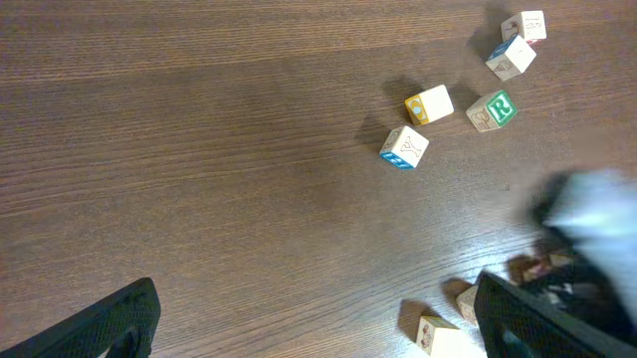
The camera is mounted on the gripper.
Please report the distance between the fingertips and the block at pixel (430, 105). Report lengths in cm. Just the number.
26.9
